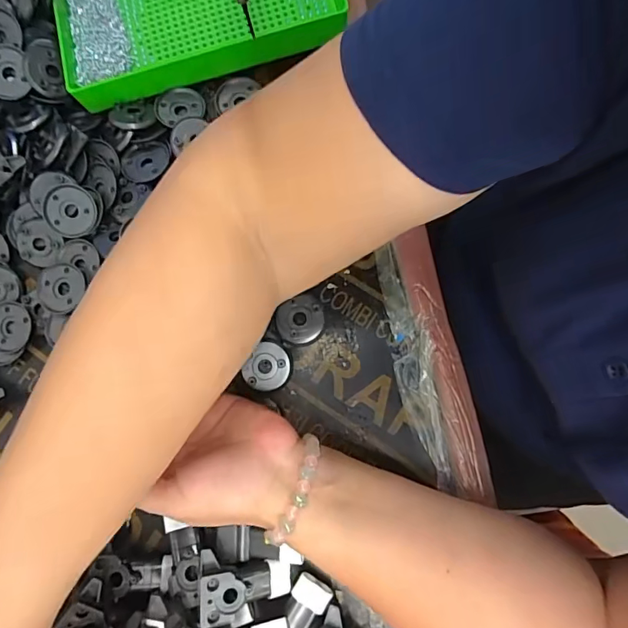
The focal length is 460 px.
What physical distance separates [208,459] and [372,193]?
0.183 m

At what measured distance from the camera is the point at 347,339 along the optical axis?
368 mm

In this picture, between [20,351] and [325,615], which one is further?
[20,351]

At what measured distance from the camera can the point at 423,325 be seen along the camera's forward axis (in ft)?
1.182

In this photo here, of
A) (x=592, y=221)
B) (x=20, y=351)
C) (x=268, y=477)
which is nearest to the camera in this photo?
(x=592, y=221)

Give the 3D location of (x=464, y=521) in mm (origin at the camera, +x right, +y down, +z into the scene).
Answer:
(95, 133, 291)

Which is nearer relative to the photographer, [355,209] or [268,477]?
[355,209]

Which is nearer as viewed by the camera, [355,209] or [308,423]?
[355,209]

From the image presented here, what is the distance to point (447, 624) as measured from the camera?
0.847ft

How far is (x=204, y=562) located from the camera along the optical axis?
12.04 inches

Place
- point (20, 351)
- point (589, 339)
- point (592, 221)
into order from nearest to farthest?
point (592, 221) → point (589, 339) → point (20, 351)

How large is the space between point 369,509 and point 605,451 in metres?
0.132

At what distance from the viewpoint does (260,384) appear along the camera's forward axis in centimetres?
35.9

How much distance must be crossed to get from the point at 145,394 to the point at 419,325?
0.222 metres

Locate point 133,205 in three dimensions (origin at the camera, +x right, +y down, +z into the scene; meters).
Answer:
(-0.155, -0.092, 0.386)

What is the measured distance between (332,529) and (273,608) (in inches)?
4.39

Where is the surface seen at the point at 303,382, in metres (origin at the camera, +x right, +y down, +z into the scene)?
(-0.008, 0.055, 0.363)

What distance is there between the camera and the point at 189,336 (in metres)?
0.223

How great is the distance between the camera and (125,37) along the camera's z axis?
413 mm

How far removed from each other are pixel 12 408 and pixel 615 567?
466 millimetres

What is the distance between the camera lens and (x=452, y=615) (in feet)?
0.846

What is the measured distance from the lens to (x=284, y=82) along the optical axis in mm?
231

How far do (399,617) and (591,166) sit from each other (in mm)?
263
